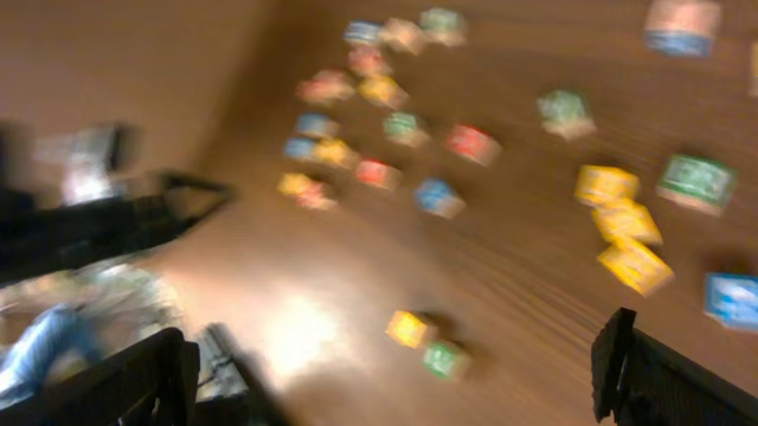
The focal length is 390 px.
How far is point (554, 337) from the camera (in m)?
0.361
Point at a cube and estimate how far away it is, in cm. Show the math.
Location: (699, 181)
Endpoints: (666, 172), (731, 194)
Apparent span = √((731 - 666)² + (194 - 172)²) = 69 px
True span ≈ 5.4 cm
Depth = focal length · true span / apparent span = 390 · 5.4 / 69 = 30.5 cm
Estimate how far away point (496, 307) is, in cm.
40.2
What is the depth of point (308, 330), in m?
0.563
